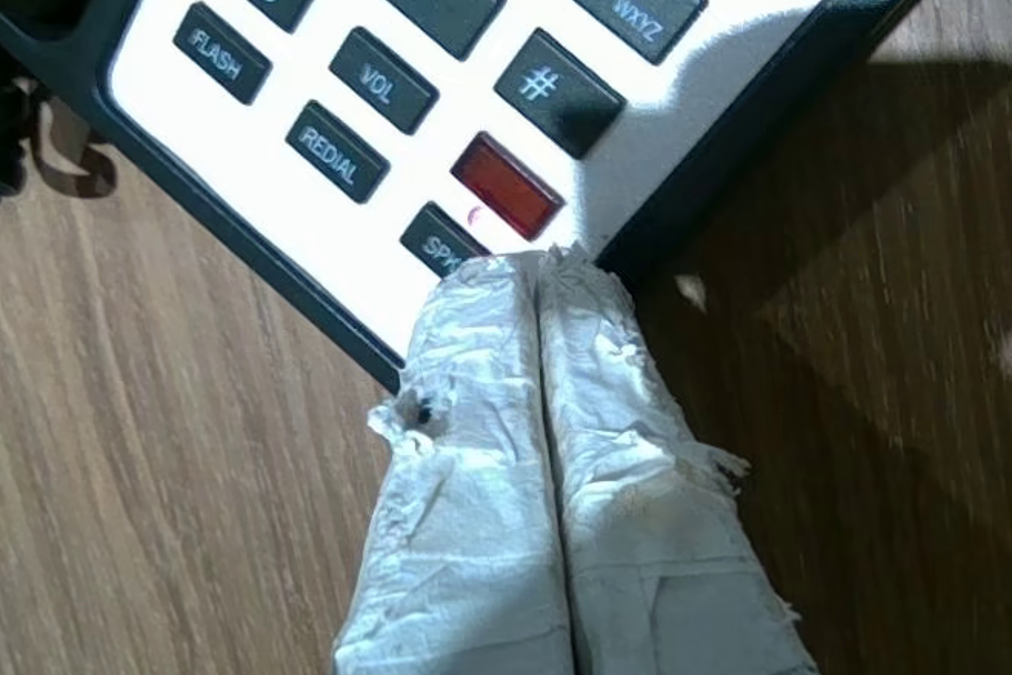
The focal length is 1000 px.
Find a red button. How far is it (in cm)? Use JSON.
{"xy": [491, 172], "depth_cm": 13.1}
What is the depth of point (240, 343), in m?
0.189
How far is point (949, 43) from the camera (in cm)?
14.7
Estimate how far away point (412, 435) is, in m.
0.096
